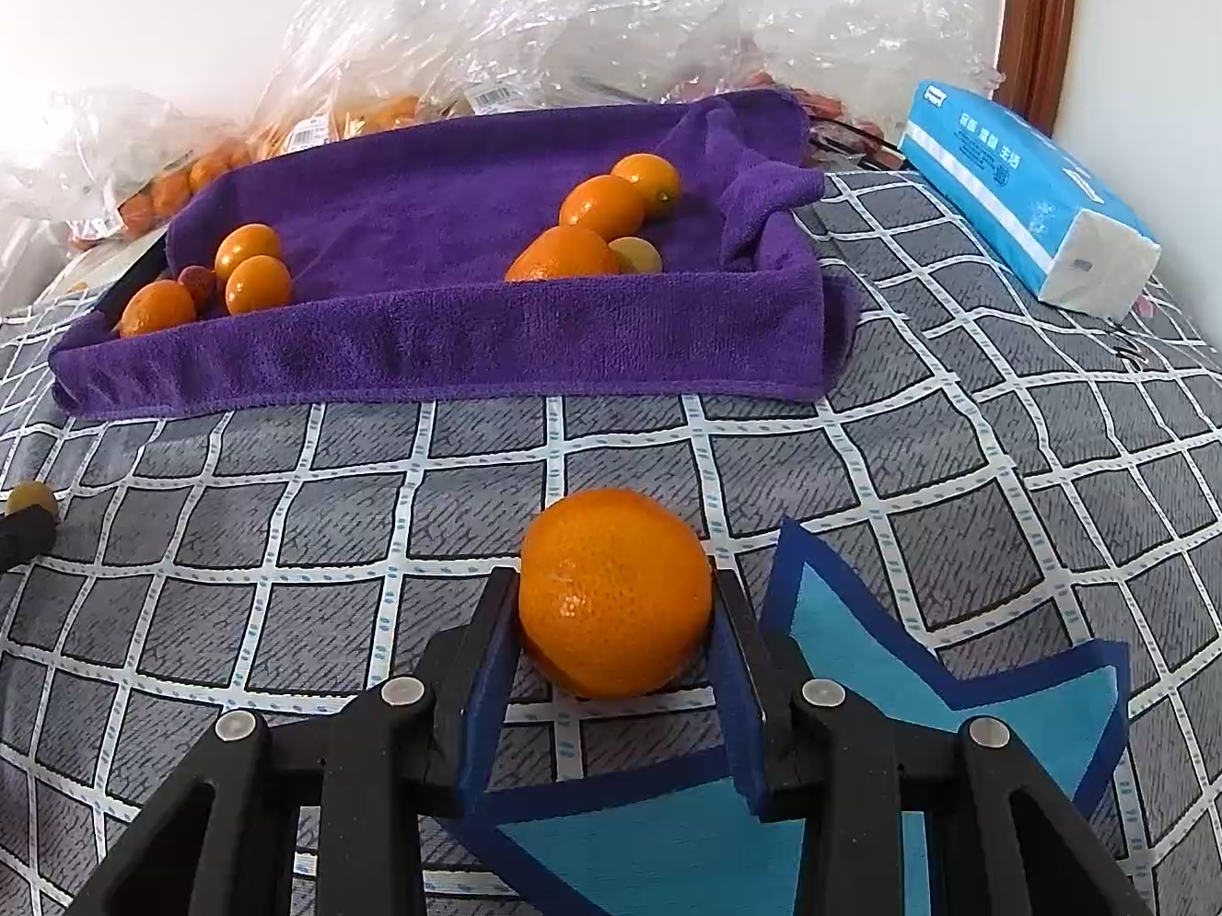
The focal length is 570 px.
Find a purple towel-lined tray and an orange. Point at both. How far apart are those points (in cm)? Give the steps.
Purple towel-lined tray: pixel (400, 231), depth ~ 25.9 cm
Orange: pixel (614, 576), depth ~ 10.0 cm
Offset across the image ~ 16.9 cm
Depth offset = 25.9 - 10.0 = 15.9 cm
Distance = sqrt(offset across the image**2 + depth offset**2) = sqrt(16.9**2 + 15.9**2) = 23.2 cm
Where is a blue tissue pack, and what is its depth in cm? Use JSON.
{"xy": [1054, 223], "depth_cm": 17.9}
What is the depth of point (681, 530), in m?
0.110
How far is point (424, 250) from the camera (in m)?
0.242
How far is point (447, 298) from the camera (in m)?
0.158
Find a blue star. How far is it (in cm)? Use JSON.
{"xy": [656, 863], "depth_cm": 8.5}
